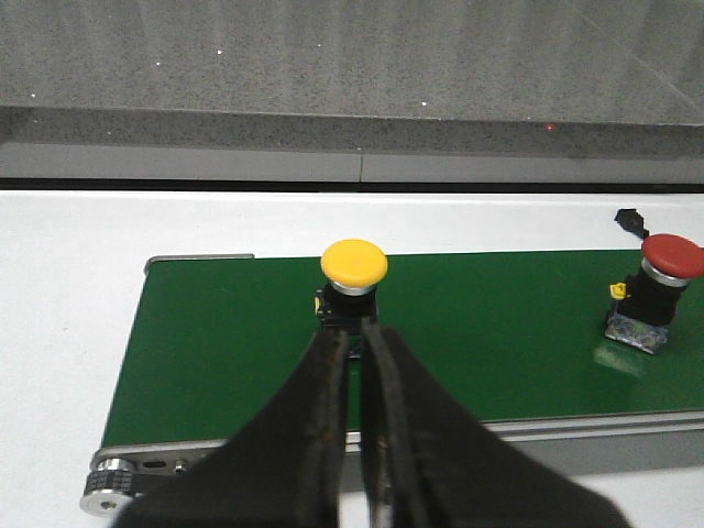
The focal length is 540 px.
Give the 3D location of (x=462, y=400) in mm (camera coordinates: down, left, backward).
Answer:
(98, -66, -328)

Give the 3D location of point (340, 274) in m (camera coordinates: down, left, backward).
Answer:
(0.020, 0.007, -0.307)

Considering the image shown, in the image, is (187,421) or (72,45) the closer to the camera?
(187,421)

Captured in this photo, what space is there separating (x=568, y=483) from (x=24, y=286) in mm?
513

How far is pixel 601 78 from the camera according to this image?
25.72 inches

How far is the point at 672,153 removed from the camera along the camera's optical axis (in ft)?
1.990

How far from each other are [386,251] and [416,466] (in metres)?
0.470

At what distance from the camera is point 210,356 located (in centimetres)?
34.2

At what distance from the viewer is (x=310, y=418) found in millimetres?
78

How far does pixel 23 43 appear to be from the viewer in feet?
2.083

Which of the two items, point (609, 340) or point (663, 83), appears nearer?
point (609, 340)

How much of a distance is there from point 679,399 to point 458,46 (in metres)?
0.518

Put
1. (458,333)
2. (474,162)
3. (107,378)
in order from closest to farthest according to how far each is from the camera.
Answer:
(458,333), (107,378), (474,162)

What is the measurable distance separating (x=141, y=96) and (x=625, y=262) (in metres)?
0.476

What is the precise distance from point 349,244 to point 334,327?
56 millimetres

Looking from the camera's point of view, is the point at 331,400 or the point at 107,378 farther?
the point at 107,378

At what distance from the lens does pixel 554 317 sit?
15.21 inches

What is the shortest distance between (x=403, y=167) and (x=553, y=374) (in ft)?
1.027

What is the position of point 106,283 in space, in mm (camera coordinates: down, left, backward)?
(39, 219, -481)

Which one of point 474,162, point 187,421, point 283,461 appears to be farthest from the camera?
point 474,162

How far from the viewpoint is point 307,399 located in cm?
8.3

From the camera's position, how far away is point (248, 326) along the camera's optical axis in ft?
1.191

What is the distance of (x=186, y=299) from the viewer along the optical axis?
1.238 ft
